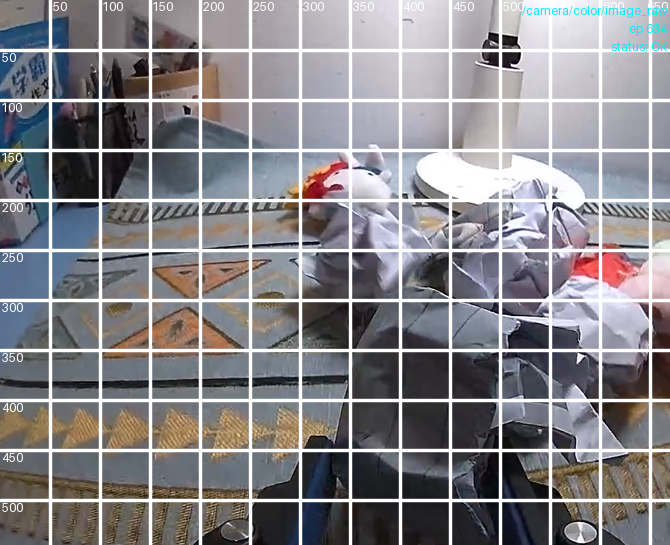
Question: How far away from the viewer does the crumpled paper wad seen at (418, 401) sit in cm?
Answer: 9.8

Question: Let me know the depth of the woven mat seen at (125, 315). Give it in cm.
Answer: 25.0

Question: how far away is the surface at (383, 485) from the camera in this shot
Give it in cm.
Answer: 9.7

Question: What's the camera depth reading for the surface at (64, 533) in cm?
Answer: 13.0

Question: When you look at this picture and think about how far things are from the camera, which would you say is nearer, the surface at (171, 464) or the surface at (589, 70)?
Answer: surface at (171, 464)

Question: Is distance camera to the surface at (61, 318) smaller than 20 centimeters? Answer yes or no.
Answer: No.

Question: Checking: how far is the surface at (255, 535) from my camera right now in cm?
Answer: 7.2

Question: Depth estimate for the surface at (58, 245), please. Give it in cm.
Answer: 34.4

